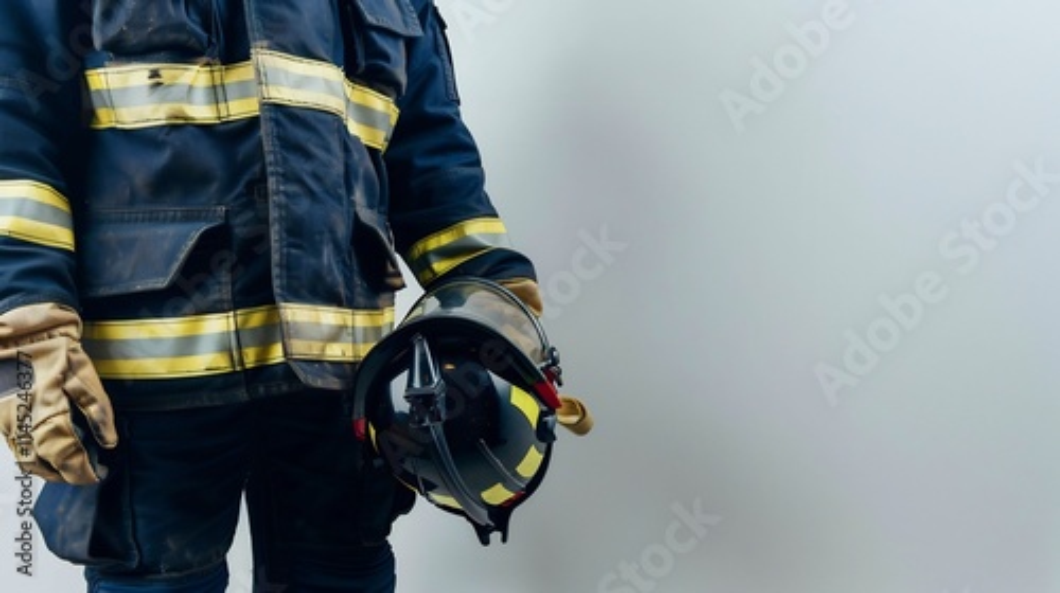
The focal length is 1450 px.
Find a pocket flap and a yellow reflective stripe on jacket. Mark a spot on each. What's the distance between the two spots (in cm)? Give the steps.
Pocket flap: pixel (138, 248), depth ≈ 184.4 cm
Yellow reflective stripe on jacket: pixel (230, 339), depth ≈ 187.9 cm
Difference in the image plane ≈ 16.0 cm
Depth difference = 187.9 - 184.4 = 3.5 cm
Distance = sqrt(difference in the image plane^2 + depth difference^2) = sqrt(16.0^2 + 3.5^2) = 16.4 cm
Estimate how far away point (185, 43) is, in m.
1.85
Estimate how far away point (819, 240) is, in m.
2.49
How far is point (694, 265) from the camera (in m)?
2.54
